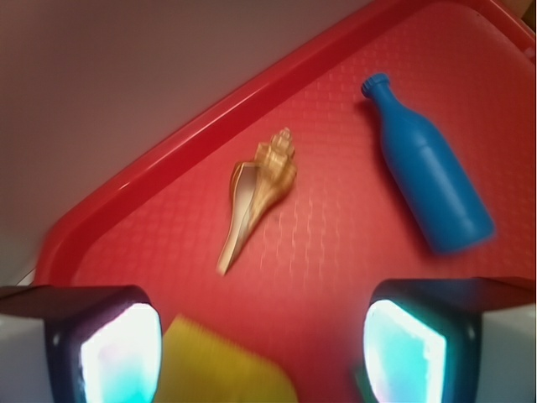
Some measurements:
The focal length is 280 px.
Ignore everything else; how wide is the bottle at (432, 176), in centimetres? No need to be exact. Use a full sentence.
The physical width of the bottle at (432, 176) comes out to 3 centimetres.
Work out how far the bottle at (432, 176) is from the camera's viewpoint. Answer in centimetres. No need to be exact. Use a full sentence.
Seen from the camera, the bottle at (432, 176) lies at a depth of 14 centimetres.
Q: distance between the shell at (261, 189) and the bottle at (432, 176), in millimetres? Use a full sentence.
The estimated distance from the bottle at (432, 176) to the shell at (261, 189) is 89 millimetres.
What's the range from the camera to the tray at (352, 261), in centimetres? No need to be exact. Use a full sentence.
The depth of the tray at (352, 261) is 16 centimetres.
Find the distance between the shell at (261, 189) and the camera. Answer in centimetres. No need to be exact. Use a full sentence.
From the viewpoint of this photo, the shell at (261, 189) is 15 centimetres away.
